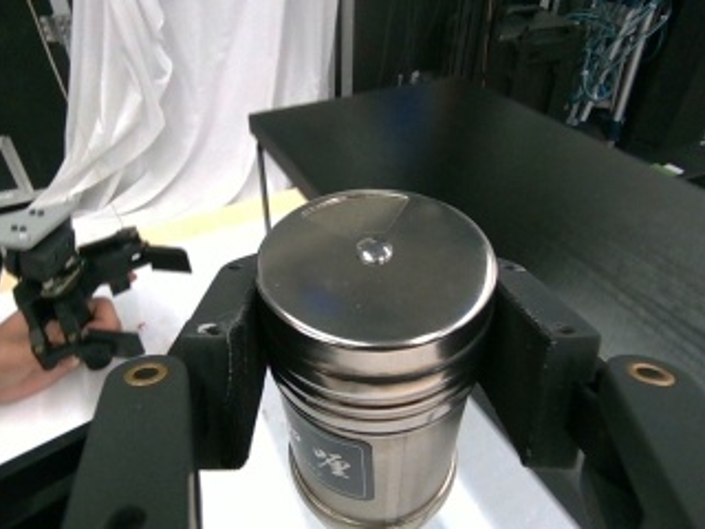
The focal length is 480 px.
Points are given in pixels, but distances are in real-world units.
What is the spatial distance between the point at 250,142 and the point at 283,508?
5.594ft

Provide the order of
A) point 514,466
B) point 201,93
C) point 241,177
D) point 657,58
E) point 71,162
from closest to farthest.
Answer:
point 514,466 → point 71,162 → point 201,93 → point 241,177 → point 657,58

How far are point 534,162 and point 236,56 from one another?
1.675m

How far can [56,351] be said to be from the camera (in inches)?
13.07

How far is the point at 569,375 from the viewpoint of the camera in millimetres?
72

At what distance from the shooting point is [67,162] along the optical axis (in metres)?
1.620

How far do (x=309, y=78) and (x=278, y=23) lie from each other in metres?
0.239

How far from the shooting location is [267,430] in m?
0.395

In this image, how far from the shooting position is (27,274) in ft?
1.164

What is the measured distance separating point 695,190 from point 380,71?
75.10 inches

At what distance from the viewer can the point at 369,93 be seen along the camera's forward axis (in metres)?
0.412

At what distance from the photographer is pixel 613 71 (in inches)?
82.63

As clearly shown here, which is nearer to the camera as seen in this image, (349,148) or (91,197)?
(349,148)

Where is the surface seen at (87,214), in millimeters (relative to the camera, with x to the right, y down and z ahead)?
(-981, -184, 1706)

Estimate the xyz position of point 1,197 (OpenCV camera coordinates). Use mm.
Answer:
(-1301, -250, 1684)

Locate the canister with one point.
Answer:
(375, 340)

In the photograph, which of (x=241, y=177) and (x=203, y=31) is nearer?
(x=203, y=31)

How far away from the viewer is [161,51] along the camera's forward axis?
1603mm
